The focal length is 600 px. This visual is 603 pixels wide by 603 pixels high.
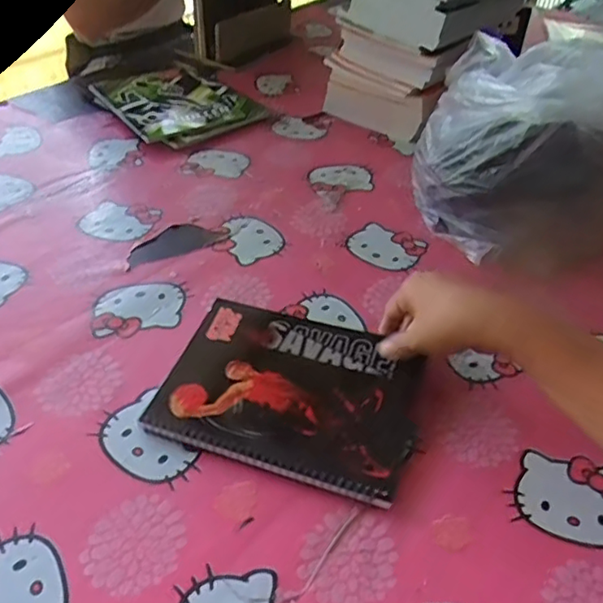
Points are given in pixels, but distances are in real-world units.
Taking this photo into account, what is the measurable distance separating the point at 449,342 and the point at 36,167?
22.64 inches

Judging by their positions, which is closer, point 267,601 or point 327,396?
point 267,601

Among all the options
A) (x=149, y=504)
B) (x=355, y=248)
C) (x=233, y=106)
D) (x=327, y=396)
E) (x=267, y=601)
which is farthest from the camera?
(x=233, y=106)

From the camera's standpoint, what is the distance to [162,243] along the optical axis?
63.9 cm

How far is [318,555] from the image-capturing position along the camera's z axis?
0.395 metres

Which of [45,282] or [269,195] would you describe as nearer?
[45,282]

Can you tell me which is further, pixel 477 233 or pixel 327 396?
pixel 477 233

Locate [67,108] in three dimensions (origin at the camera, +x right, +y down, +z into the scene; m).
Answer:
(-0.339, -0.280, 0.872)

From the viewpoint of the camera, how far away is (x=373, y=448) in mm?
451

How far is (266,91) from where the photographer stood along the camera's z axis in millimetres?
983

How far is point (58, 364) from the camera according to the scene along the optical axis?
504 millimetres

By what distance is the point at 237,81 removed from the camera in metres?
0.994

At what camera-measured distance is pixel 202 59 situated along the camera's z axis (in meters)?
1.021

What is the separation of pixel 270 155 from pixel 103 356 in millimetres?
388

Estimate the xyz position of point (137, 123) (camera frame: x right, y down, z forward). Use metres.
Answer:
(-0.220, -0.238, 0.807)

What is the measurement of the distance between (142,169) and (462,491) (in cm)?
54.2

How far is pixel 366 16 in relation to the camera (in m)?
0.819

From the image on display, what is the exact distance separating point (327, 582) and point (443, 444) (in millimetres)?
141

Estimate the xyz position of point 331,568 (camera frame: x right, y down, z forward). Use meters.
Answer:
(0.019, 0.173, 0.390)

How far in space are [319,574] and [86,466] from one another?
7.20 inches

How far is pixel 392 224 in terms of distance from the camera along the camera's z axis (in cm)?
68.2

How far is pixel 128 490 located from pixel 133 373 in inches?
4.24

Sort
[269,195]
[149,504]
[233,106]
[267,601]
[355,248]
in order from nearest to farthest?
[267,601]
[149,504]
[355,248]
[269,195]
[233,106]
